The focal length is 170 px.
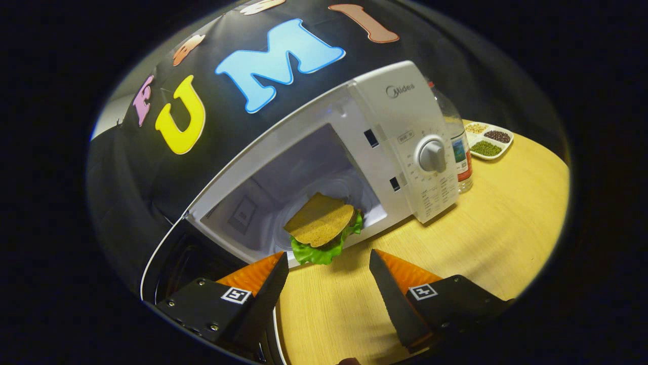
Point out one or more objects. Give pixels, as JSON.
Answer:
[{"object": "wooden table", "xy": [506, 228]}]

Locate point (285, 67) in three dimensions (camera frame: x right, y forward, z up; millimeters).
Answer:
(-124, 340, 402)

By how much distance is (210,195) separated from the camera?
6.98 inches

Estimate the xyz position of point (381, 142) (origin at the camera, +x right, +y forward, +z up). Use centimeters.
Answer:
(5.5, 15.8, 5.5)

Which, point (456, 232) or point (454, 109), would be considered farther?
point (456, 232)

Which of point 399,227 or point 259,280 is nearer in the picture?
point 259,280

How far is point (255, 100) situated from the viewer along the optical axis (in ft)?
1.298

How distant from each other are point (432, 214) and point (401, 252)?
7.6 centimetres

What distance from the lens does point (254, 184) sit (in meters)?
0.439

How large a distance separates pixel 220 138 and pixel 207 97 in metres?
0.194

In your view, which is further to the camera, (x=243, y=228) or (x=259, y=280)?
(x=243, y=228)

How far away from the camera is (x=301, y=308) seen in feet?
0.652

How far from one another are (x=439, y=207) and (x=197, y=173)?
75.3cm

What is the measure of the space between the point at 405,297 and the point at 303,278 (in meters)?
0.237

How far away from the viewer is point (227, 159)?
0.495 m

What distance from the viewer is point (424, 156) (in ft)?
0.483

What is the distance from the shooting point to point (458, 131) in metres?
0.153

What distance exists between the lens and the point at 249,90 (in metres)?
0.376
